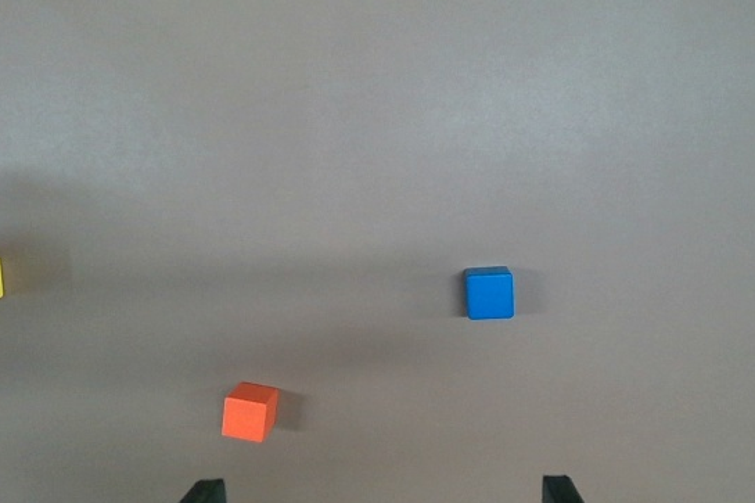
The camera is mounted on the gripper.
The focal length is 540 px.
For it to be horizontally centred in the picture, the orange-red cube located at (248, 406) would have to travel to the right.
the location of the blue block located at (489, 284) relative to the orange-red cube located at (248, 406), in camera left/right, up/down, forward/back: 10.8 in to the right, 5.5 in up and 1.7 in back
